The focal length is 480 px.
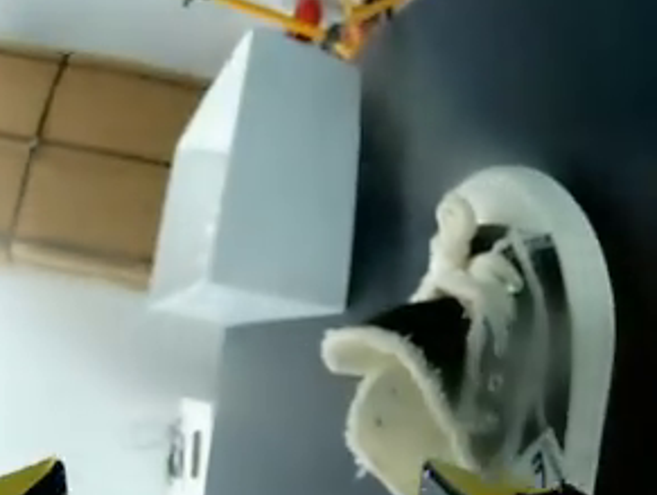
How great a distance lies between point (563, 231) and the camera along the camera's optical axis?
225mm

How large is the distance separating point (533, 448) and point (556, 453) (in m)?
0.016

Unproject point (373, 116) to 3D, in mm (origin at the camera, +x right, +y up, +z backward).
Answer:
(51, 141, -504)

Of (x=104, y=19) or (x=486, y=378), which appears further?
(x=104, y=19)

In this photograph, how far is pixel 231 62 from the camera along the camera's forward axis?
544mm

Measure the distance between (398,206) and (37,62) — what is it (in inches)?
63.30

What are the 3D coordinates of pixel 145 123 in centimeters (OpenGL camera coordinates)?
(-61.6, 44.4, -154.0)

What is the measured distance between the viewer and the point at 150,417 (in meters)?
1.437

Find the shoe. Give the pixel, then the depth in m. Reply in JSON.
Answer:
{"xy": [497, 322], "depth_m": 0.200}

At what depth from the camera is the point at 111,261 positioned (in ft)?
4.540

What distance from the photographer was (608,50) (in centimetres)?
24.7

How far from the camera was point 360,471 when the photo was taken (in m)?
0.377

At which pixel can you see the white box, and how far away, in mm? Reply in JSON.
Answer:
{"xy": [272, 184], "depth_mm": 454}

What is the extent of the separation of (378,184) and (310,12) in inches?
75.43

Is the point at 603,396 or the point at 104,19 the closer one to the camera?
the point at 603,396

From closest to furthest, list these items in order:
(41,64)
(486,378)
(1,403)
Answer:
(486,378) < (1,403) < (41,64)

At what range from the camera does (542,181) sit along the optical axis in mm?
248

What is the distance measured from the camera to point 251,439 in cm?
59.6

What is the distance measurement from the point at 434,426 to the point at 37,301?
1.490 meters
